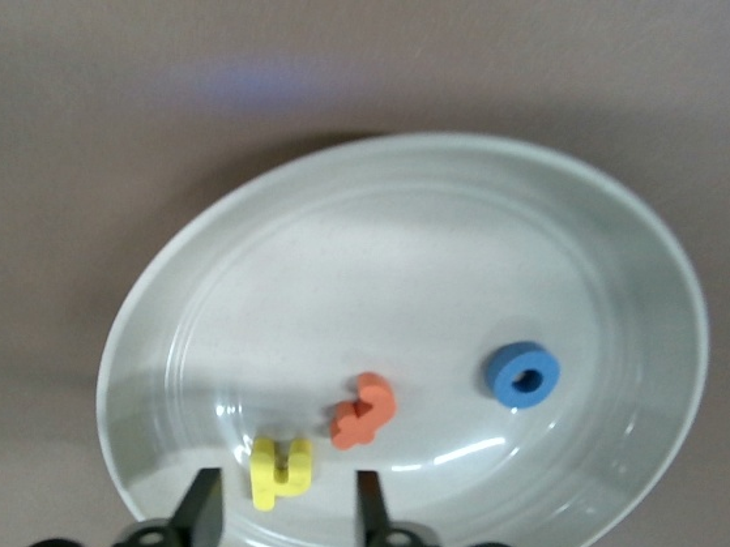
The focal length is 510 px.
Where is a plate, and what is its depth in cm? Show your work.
Pixel: (397, 257)
Endpoints: (100, 430), (703, 302)
Apparent size = √((703 - 100)² + (430 - 302)²) = 616 px
True size ≈ 18.6 cm
Depth = focal length × true size / apparent size = 510 × 18.6 / 616 = 15.4 cm
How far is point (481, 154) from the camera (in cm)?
13.1
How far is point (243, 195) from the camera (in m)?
0.126
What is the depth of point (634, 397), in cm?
18.0
